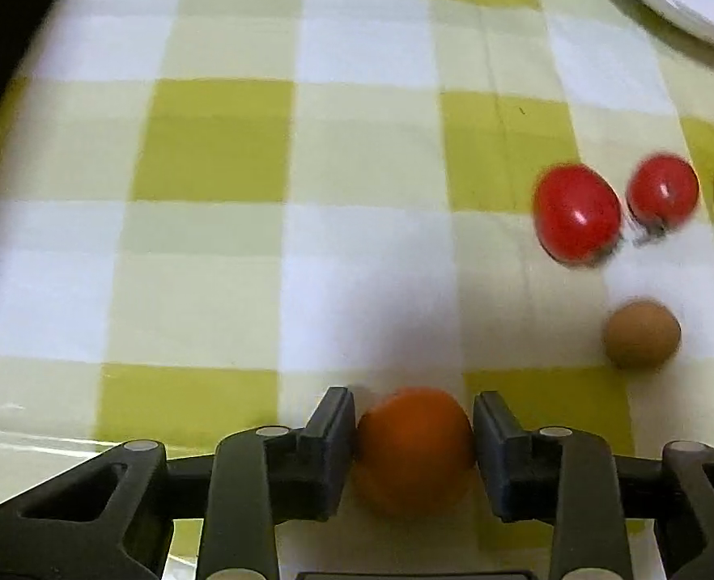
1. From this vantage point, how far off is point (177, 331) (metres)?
Approx. 0.184 metres.
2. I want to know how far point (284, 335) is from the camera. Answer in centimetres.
Approx. 18.6 centimetres.
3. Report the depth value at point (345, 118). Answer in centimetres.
Approx. 22.1 centimetres.
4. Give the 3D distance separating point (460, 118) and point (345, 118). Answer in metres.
Approx. 0.045 metres.
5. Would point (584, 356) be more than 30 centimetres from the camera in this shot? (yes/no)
No.
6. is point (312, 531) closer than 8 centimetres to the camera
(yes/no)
No.
